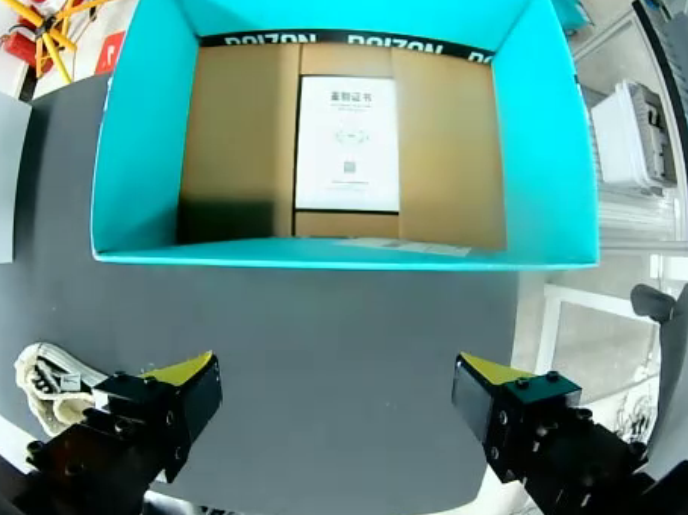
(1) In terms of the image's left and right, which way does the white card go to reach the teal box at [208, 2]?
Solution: Left.
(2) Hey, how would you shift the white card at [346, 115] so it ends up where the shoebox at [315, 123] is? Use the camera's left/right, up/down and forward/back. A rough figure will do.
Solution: Left 3 cm / down 1 cm / back 0 cm.
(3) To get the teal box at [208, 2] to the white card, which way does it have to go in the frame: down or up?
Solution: Down.
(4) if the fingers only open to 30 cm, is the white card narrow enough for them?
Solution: Yes.
